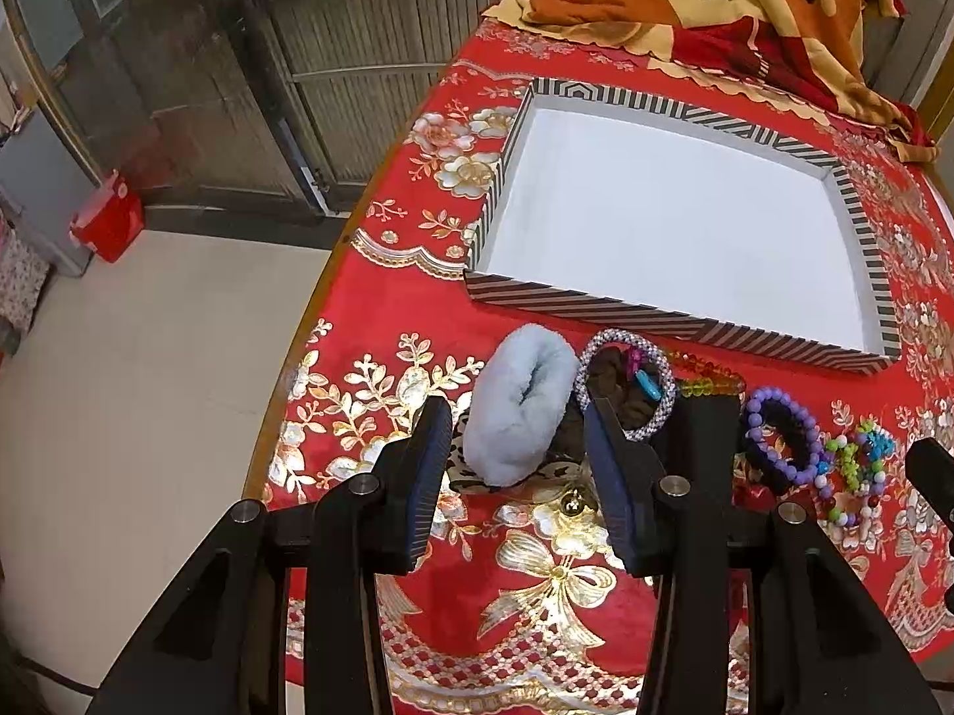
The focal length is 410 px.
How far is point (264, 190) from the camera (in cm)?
124.3
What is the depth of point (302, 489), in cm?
20.3
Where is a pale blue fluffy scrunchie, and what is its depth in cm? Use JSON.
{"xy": [522, 410], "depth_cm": 16.7}
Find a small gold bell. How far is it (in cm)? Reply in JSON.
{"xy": [572, 504], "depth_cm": 19.9}
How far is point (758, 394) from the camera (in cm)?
21.9
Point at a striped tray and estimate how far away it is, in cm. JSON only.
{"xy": [574, 305], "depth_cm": 23.8}
